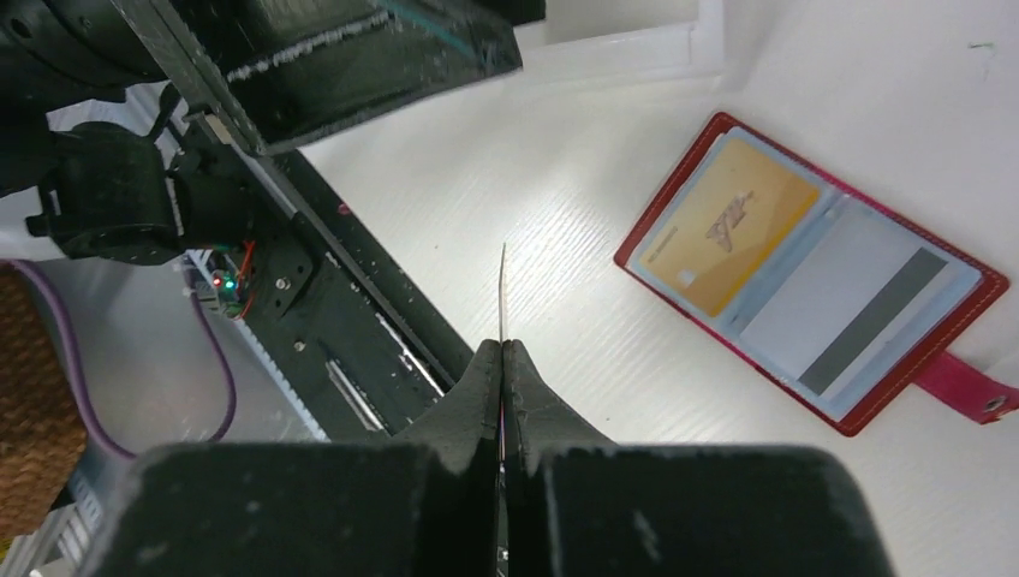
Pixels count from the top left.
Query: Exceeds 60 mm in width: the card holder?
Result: yes
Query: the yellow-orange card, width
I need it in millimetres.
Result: around 56 mm
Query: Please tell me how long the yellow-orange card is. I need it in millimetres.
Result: around 87 mm
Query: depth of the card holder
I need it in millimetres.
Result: around 261 mm
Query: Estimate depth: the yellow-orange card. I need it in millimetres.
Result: around 277 mm
